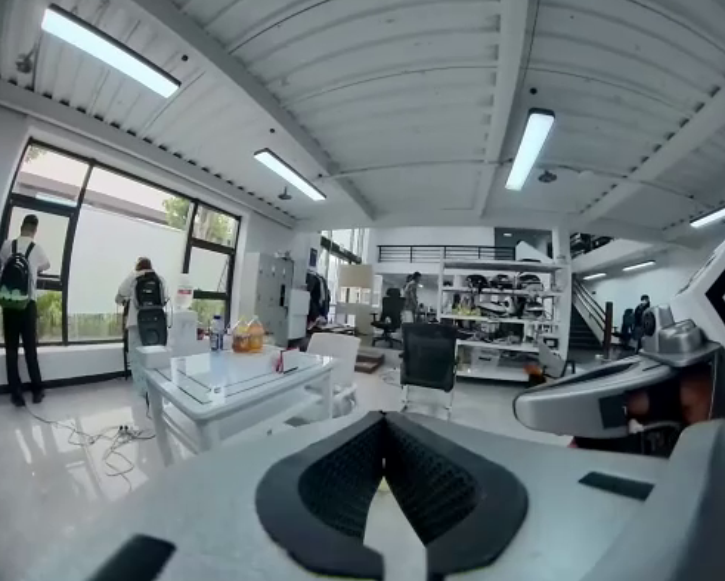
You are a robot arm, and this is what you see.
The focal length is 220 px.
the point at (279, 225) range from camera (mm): 4647
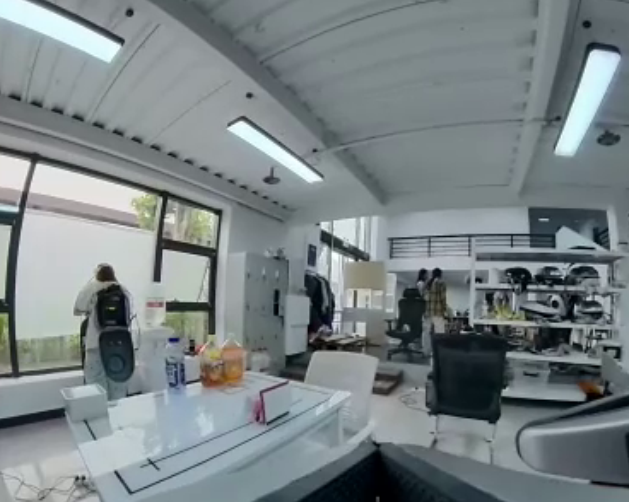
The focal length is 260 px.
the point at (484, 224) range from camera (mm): 4339
